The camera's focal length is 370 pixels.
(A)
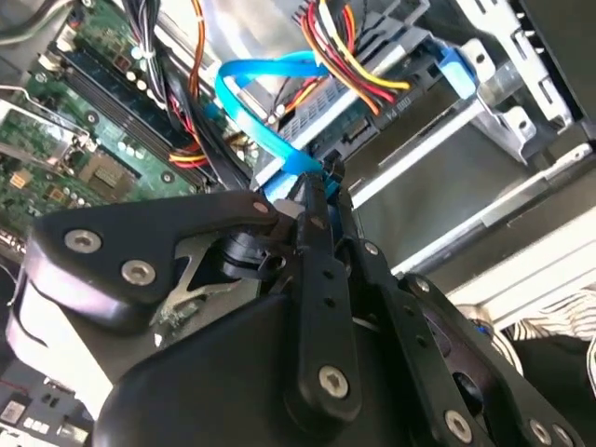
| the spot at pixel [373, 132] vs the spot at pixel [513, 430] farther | The spot at pixel [373, 132]. |
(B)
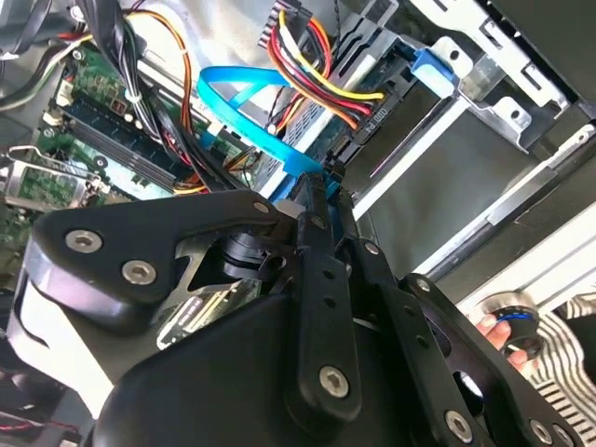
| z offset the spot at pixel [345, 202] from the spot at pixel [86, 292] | 8.6 centimetres. |
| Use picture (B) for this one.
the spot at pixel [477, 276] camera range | 16.9 centimetres. |
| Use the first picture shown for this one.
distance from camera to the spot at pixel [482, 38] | 13.8 centimetres. |
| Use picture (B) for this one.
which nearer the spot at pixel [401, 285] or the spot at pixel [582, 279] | The spot at pixel [401, 285]. |
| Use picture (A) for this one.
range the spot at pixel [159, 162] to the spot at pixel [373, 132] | 21.9 centimetres. |
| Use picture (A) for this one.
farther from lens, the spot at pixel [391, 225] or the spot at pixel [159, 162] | The spot at pixel [159, 162]. |
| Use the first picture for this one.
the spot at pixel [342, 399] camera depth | 6.1 centimetres. |
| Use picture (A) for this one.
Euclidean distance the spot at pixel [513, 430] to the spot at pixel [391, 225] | 18.5 centimetres. |
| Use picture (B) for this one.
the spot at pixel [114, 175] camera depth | 31.8 centimetres. |
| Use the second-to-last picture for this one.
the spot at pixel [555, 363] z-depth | 65.0 centimetres. |
